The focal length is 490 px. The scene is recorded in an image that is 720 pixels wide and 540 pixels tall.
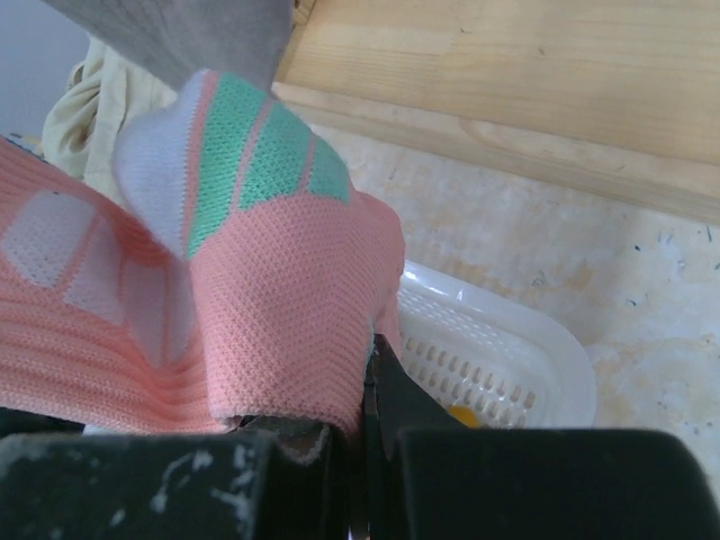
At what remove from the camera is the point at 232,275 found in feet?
0.321

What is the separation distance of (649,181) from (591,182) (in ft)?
0.142

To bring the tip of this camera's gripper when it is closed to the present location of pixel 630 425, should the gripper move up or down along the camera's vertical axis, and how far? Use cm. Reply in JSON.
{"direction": "down", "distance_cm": 7.0}

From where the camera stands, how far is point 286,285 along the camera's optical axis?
97 mm

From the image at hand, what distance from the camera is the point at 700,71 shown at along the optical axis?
288mm

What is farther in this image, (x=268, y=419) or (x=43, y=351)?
(x=43, y=351)

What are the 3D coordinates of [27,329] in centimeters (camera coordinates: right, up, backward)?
(-7.4, -1.3, -11.1)

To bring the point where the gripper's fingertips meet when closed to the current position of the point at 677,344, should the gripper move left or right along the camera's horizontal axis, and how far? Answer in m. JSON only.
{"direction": "right", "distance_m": 0.182}

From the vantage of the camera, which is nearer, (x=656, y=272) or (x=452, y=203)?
(x=656, y=272)

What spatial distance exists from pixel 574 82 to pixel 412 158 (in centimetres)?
13.2

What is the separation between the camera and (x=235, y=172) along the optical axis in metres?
0.107

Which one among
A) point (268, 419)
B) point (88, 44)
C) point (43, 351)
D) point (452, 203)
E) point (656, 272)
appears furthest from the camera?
point (88, 44)

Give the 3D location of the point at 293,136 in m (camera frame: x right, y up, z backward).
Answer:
(-0.015, 0.031, -0.114)

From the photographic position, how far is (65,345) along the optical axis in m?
0.113

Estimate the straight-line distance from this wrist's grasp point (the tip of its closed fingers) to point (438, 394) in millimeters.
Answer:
212

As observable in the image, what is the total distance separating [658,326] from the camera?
0.279m

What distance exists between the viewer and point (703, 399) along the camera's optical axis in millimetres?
260

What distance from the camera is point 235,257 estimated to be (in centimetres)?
10.0

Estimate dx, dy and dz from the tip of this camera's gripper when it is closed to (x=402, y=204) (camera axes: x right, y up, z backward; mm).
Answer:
(34, 75, -250)

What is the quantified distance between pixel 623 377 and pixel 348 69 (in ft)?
1.149

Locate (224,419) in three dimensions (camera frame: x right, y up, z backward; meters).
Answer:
(-0.024, -0.026, -0.087)

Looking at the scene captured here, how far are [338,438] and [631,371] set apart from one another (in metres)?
0.266

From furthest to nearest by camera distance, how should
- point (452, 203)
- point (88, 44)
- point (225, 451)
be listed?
point (88, 44) > point (452, 203) > point (225, 451)

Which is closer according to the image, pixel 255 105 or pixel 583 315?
pixel 255 105

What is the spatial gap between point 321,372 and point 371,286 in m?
0.028

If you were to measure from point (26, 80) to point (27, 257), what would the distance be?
27.68 inches

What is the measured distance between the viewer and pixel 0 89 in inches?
25.45
